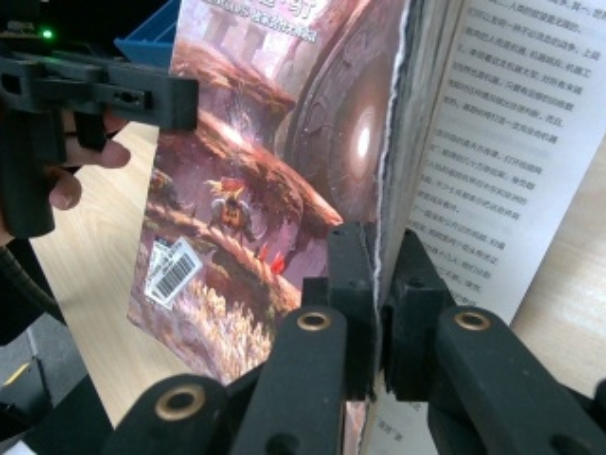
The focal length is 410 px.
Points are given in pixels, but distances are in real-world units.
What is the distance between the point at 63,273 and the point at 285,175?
12.44 inches

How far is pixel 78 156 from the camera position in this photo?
241 mm

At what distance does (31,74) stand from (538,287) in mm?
241

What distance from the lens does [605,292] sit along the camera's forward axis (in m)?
0.17

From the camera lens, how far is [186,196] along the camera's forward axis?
8.18 inches

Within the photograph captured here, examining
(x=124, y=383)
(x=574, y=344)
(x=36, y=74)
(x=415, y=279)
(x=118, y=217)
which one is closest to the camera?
(x=415, y=279)

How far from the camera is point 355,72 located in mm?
151

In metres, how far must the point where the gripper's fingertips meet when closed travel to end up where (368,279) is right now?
0.03

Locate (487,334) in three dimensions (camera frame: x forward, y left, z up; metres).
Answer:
(0.065, -0.030, -0.017)

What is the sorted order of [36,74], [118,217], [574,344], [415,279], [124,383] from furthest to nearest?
[118,217]
[124,383]
[36,74]
[574,344]
[415,279]

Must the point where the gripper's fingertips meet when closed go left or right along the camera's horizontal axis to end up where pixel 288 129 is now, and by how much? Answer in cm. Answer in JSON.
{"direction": "left", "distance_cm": 2.2}

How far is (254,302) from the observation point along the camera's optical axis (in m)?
0.19

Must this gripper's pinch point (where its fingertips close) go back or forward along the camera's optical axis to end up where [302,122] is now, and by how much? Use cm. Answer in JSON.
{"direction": "forward", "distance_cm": 5.5}

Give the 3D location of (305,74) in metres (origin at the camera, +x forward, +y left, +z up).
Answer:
(0.164, -0.001, 0.061)

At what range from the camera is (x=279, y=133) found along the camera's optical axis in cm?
17.4

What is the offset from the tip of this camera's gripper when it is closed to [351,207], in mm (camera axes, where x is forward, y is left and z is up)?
(44, -2, 14)

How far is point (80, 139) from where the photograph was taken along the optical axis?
0.778ft

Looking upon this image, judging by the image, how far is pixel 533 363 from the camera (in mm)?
58

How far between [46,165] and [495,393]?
0.849ft

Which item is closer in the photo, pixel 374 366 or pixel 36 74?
pixel 374 366

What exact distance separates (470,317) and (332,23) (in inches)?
5.00

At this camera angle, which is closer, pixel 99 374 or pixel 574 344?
pixel 574 344

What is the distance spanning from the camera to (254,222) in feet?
0.61

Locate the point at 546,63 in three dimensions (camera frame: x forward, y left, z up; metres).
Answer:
(0.139, -0.086, 0.058)

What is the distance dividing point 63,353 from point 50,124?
1.48 meters

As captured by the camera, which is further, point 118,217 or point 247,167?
point 118,217
